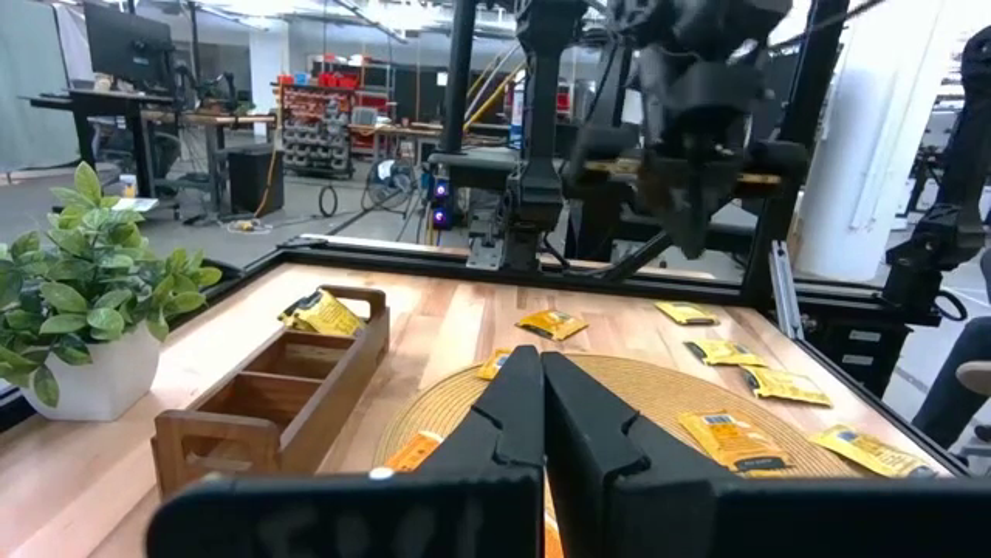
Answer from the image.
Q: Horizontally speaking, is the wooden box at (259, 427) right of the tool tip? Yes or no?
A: no
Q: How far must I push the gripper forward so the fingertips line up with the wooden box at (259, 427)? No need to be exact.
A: 15 centimetres
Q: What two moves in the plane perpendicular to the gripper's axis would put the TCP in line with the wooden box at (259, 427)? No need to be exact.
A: 15 centimetres to the left, then 13 centimetres down
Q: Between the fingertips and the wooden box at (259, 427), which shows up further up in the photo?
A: the fingertips
